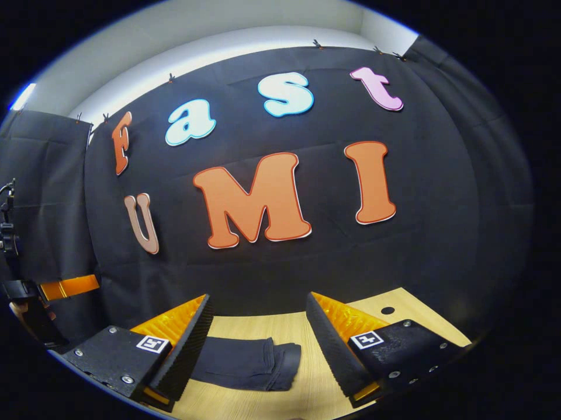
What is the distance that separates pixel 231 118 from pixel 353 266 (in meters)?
0.73

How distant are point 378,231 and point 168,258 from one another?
2.634 ft

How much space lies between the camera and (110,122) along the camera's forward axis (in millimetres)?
551

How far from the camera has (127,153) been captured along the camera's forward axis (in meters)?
0.58

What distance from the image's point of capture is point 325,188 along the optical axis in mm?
579

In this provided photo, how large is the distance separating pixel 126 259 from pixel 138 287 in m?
0.17

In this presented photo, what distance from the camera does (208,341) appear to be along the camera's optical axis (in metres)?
0.47

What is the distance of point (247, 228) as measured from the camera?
1.948ft

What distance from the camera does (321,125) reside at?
55.2cm

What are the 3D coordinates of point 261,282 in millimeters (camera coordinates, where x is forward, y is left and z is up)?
(624, 62, -294)

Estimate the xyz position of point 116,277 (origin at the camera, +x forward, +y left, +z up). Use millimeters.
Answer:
(624, 832, -401)

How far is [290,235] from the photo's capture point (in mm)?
595

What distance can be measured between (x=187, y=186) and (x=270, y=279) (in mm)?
474

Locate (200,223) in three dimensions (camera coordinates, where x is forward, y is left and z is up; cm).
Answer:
(60.3, 27.8, -5.2)

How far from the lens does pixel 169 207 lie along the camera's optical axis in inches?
23.60

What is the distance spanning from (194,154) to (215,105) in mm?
226

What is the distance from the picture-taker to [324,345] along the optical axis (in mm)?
88

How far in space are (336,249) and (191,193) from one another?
0.54 metres
